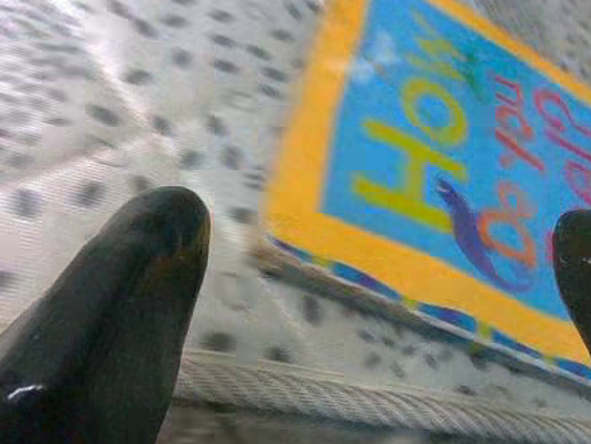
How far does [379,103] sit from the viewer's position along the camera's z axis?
0.197m

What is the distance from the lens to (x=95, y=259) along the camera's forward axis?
7.6cm

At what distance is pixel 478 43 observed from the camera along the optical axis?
244 mm

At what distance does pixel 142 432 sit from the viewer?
78 mm

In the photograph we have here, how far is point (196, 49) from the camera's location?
0.589 feet

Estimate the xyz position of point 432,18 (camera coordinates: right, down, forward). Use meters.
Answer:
(0.061, -0.091, 0.236)

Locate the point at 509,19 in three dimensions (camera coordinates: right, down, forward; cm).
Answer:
(11.4, -10.8, 27.7)

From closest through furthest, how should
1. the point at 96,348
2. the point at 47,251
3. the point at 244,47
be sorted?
the point at 96,348
the point at 47,251
the point at 244,47

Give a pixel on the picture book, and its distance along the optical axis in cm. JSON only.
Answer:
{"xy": [466, 165], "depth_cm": 20.1}

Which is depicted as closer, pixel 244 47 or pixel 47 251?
pixel 47 251

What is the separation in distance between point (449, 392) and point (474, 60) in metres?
0.147

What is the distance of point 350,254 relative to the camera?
16.5 centimetres

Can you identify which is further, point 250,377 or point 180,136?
point 180,136

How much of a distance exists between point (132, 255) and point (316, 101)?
0.403 feet

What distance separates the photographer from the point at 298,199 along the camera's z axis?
168 millimetres

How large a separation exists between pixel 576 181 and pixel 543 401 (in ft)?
0.334

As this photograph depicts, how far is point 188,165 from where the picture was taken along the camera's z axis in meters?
0.160

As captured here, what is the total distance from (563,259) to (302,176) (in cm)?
9.2
